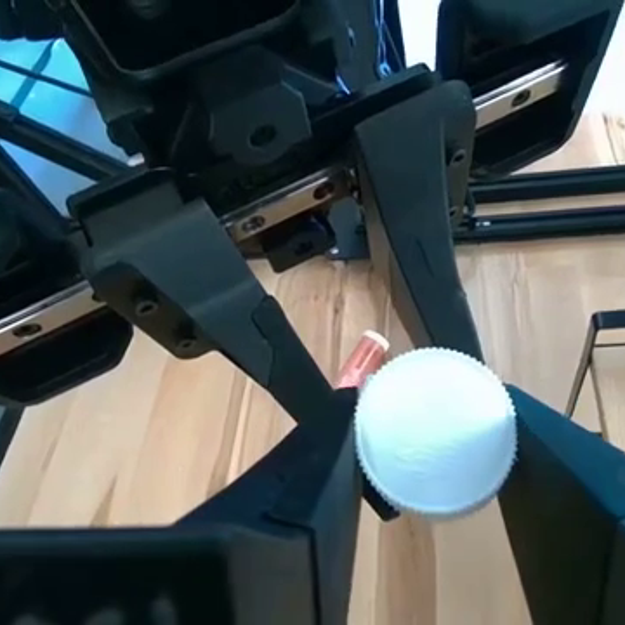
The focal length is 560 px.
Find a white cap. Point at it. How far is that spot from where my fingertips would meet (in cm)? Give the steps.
Where the fingertips would meet: at (430, 410), depth ≈ 10.9 cm
White cap: at (433, 410), depth ≈ 9.1 cm
Ahead = object depth − fingertip depth = 9.1 − 10.9 = -1.8 cm
Right of the fingertips ≈ -0.1 cm
Down from the fingertips ≈ -0.3 cm
Total distance = √(ahead² + right² + down²) = √((-1.8)² + (-0.1)² + (-0.3)²) = 1.8 cm
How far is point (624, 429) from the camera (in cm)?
29.5
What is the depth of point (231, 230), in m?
0.13
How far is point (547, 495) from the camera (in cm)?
7.6
